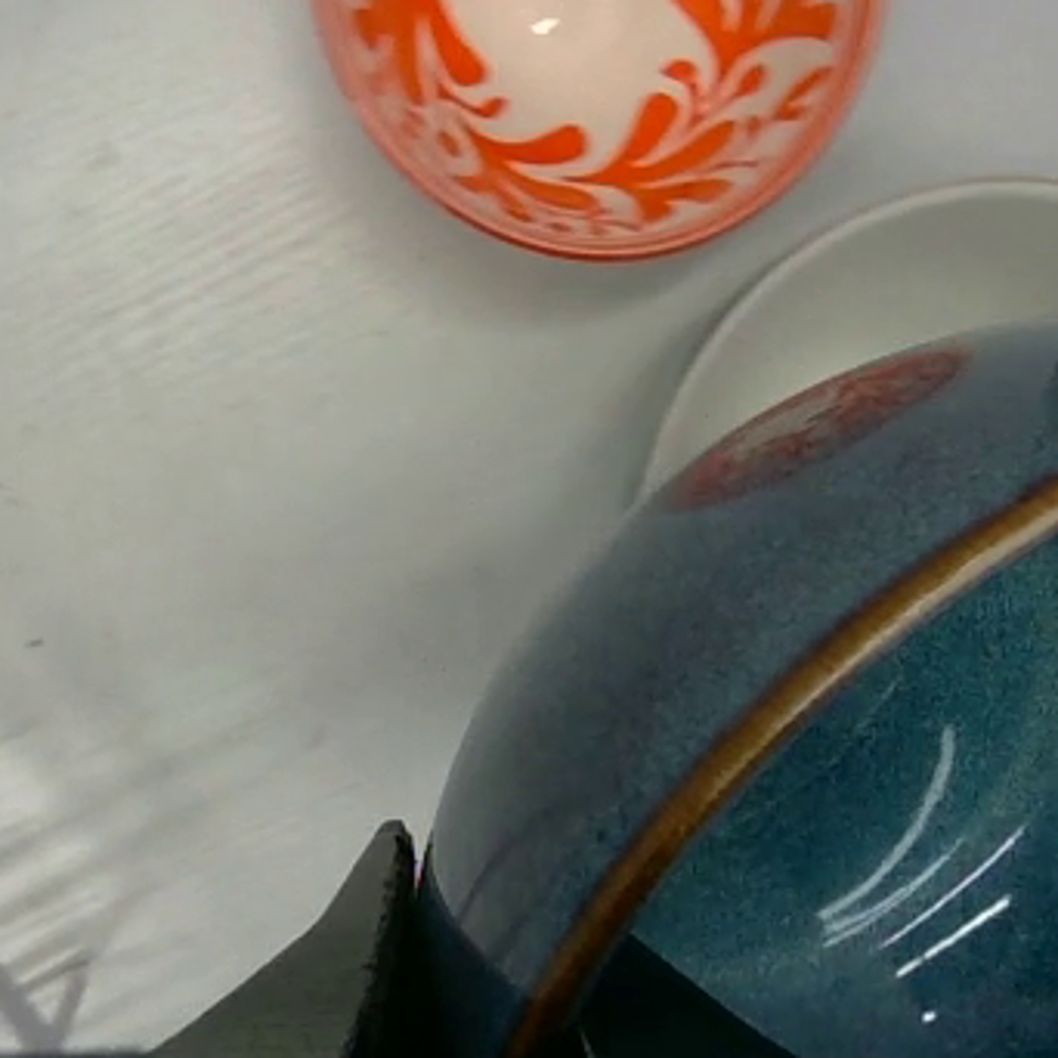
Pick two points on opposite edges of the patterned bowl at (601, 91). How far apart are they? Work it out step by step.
True size ≈ 10.2 cm
Edges: (344, 91), (855, 91)
Size in pixels = 855 − 344 = 511 px
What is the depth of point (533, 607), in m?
0.320
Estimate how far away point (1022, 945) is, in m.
0.179
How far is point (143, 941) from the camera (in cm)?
32.7
